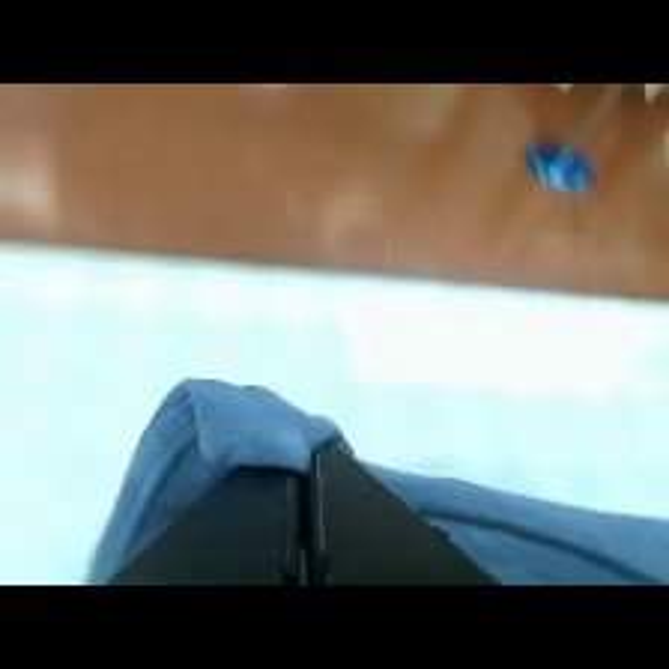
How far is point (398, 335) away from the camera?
722 millimetres

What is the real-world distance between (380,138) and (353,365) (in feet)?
1.171

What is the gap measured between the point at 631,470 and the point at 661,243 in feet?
1.188

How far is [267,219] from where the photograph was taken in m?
0.774

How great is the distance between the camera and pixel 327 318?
0.714 meters

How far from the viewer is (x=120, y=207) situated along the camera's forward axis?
73.3 centimetres

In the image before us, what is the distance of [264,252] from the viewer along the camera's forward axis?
74.5cm

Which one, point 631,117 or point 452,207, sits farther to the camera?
point 631,117

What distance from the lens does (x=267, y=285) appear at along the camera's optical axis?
720 millimetres

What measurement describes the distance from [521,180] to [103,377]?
594 mm

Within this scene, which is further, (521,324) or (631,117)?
(631,117)

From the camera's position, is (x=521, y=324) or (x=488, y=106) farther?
(x=488, y=106)

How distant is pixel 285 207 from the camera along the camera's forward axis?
2.599 feet

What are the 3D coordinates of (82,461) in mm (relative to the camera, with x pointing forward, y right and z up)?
(568, -182, -91)

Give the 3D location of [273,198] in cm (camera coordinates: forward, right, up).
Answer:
(79.6, -4.3, 16.4)

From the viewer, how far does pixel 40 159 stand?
0.743 metres

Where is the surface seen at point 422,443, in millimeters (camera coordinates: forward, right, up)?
(653, 101, -89)

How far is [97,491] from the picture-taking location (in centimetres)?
55.6

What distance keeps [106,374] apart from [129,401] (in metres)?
0.033

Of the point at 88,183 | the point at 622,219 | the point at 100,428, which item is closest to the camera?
the point at 100,428

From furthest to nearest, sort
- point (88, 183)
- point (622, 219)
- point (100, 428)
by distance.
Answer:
point (622, 219) > point (88, 183) > point (100, 428)

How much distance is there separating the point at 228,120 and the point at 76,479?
483mm

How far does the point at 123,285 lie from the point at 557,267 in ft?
1.619
